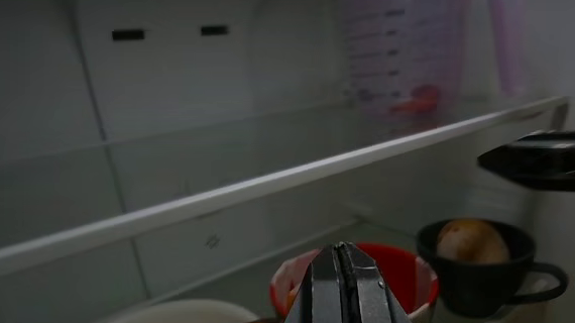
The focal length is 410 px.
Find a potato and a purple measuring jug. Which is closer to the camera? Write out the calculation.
Potato: at (472, 239), depth ≈ 35.7 cm
Purple measuring jug: at (419, 46), depth ≈ 30.0 cm
Comparison: 30.0 < 35.7
Closer to the camera: purple measuring jug
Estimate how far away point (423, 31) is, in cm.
29.5
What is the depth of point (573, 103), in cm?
34.1
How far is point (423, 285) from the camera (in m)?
0.319
